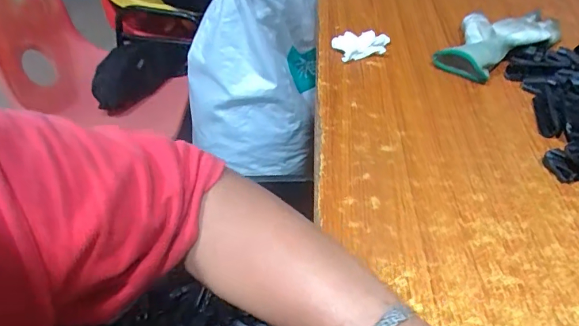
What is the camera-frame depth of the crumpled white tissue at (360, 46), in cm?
57.1
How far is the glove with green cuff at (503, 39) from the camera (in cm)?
56.5
